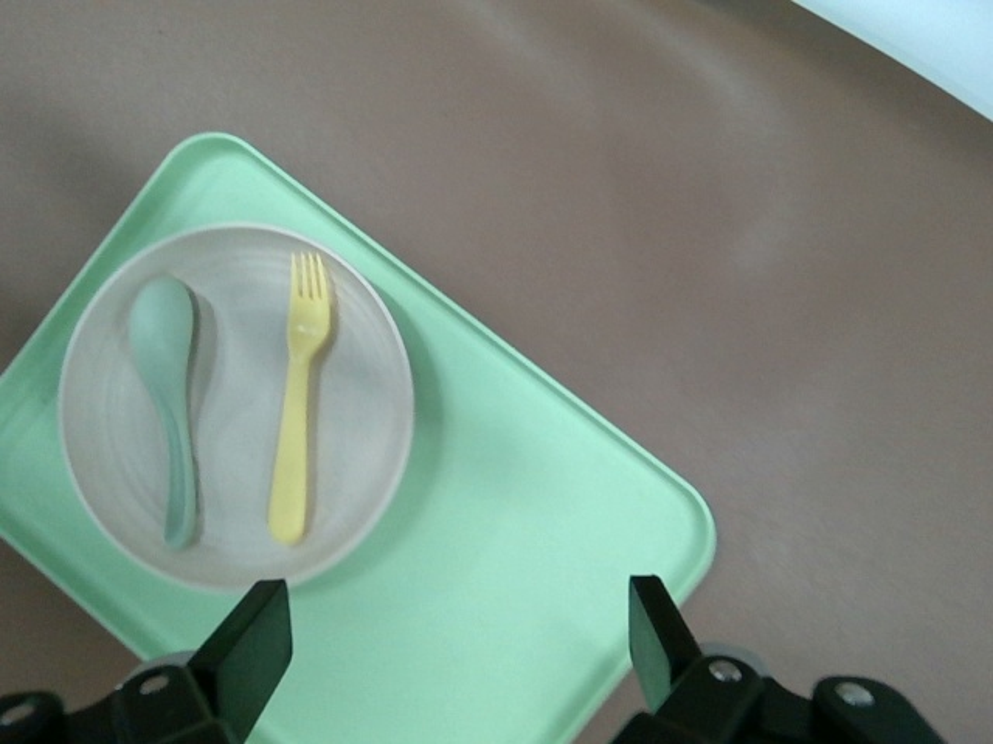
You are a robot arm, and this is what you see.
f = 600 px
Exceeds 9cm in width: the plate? yes
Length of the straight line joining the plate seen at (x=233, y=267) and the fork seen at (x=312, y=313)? 5.3cm
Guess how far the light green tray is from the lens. 32.7cm
